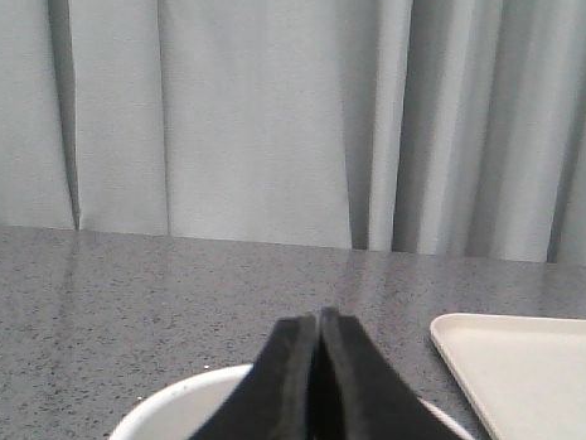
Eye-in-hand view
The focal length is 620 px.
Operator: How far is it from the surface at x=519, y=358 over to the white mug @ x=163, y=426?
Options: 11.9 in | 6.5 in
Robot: 11.9 in
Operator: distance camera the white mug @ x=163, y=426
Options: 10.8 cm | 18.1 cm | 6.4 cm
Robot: 18.1 cm
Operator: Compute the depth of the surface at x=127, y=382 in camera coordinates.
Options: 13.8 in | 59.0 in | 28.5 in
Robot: 13.8 in
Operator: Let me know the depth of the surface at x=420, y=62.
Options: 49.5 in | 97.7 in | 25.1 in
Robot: 25.1 in
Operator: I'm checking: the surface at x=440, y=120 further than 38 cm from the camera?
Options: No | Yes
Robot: Yes
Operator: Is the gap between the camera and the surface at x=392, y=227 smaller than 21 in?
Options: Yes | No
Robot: No
